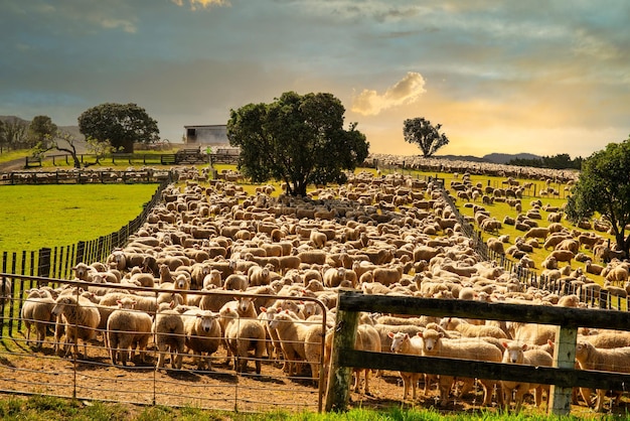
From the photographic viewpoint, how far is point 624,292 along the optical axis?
2634 cm

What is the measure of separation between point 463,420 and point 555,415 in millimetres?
1019

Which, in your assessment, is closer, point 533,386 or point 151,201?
point 533,386

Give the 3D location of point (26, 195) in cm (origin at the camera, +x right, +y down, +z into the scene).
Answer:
(-2647, -134, 5150)

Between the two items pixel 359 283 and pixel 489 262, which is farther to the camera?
pixel 489 262

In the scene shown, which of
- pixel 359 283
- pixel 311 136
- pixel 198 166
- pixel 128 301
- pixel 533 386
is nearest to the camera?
pixel 533 386

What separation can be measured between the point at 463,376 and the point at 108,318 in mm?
8669

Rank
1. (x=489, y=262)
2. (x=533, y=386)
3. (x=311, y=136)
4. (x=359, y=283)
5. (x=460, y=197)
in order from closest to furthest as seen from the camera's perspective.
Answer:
(x=533, y=386) < (x=359, y=283) < (x=489, y=262) < (x=311, y=136) < (x=460, y=197)

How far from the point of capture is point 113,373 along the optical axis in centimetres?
1062

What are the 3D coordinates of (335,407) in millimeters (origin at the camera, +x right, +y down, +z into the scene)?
(234, 2231, 6359)

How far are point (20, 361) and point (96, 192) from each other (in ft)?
157

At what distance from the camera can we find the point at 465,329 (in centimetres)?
1332

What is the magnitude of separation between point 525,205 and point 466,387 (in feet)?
171

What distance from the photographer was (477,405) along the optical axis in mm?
10672

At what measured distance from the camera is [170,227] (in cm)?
3406

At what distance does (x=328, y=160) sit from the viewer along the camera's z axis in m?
52.4

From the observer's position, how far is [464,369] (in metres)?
6.20

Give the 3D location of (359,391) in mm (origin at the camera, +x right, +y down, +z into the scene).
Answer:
(885, 3570, 11086)

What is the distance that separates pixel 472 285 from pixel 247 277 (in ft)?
26.9

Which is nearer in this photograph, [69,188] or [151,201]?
[151,201]

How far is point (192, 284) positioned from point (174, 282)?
2.25 metres

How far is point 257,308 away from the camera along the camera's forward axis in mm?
15719

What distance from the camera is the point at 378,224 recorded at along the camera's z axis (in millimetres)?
40219
